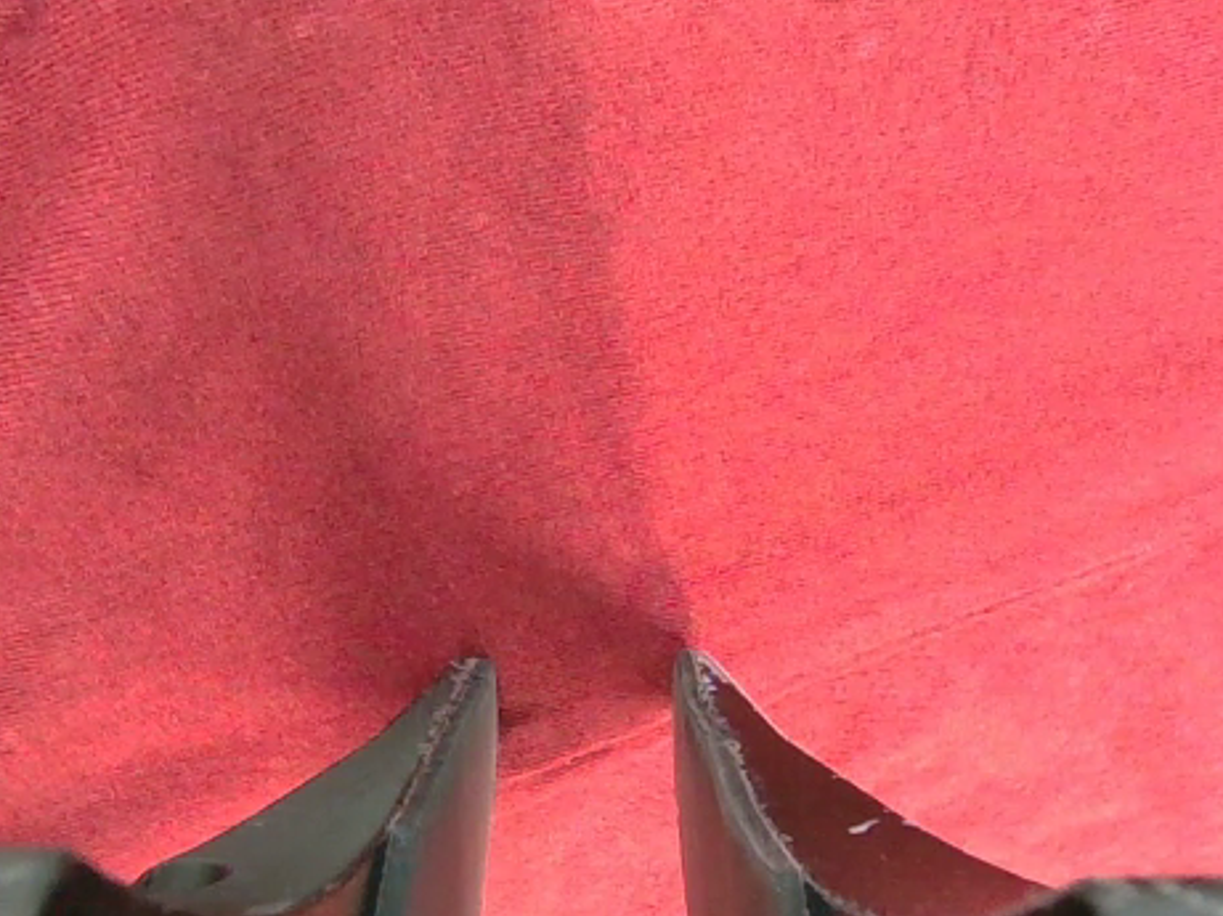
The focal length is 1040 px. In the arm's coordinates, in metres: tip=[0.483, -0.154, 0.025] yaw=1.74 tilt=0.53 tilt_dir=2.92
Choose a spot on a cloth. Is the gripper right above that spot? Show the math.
Cloth: at (256, 311)
Where the gripper would land: (573, 664)
Offset right in the picture ~ -0.038 m
Offset up in the picture ~ 0.054 m
Picture right, in the arm's axes = (cos(yaw), sin(yaw)) = (cos(1.74), sin(1.74)) = (-0.168, 0.986)
Picture up, in the arm's axes = (-sin(yaw), cos(yaw)) = (-0.986, -0.168)
Move = offset right * picture right + offset up * picture up = -0.038 * (-0.168, 0.986) + 0.054 * (-0.986, -0.168) = (-0.047, -0.047) m
New position = tip + move = (0.483, -0.154) + (-0.047, -0.047) = (0.436, -0.201) m
Distance to move = sqrt((-0.047)**2 + (-0.047)**2) = 0.066 m
Lined up (within 0.02 m)? 0.066 >= 0.02, so no
